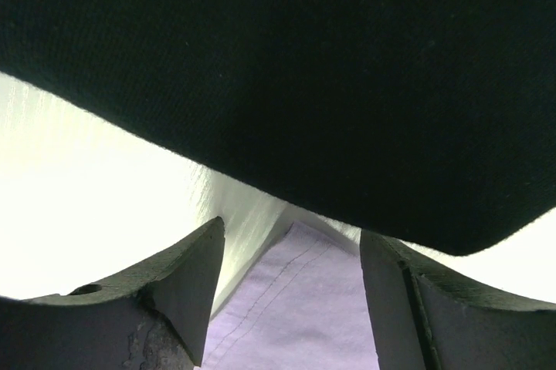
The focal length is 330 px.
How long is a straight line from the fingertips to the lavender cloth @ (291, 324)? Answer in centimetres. 6.0 cm
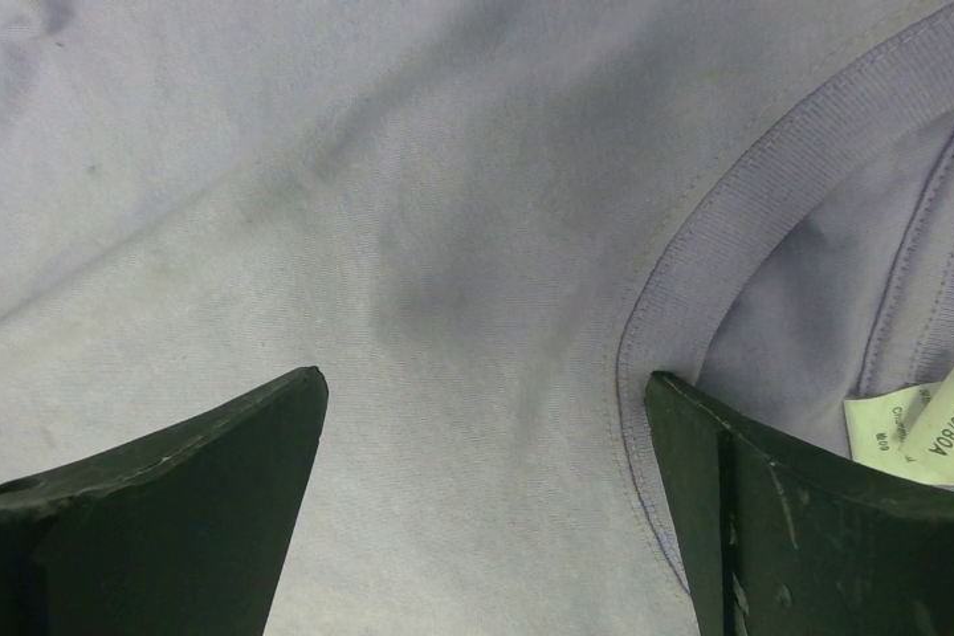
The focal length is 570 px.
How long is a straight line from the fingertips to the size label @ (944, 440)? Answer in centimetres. 10.9 cm
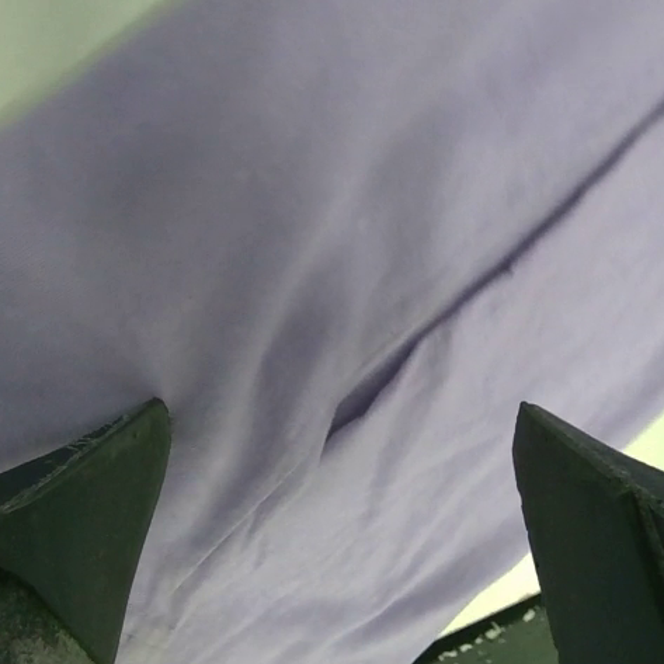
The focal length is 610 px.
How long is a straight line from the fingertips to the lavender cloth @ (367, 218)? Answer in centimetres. 5.3 cm
